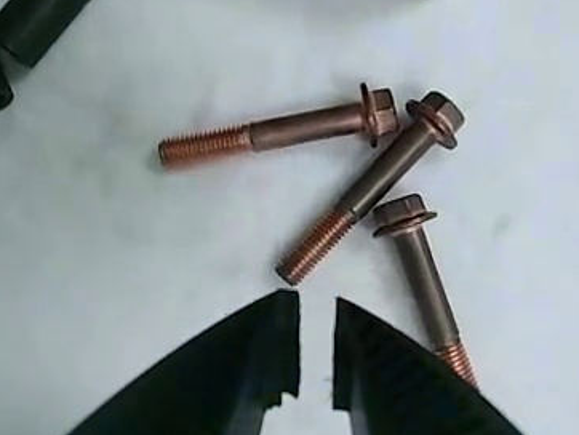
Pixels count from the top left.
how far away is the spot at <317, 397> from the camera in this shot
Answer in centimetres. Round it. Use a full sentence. In camera coordinates, the spot at <317, 397> has a depth of 22 centimetres.
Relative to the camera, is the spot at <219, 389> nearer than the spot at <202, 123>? Yes.
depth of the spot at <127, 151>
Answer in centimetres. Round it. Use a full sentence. From the lens, the spot at <127, 151> is about 24 centimetres away.
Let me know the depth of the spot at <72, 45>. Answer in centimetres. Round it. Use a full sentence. The distance between the camera and the spot at <72, 45> comes out to 24 centimetres.
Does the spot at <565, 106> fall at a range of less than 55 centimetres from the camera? Yes.
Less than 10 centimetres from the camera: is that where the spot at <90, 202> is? No.
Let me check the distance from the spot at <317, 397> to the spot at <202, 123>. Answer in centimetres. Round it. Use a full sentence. The vector from the spot at <317, 397> to the spot at <202, 123> has a length of 10 centimetres.
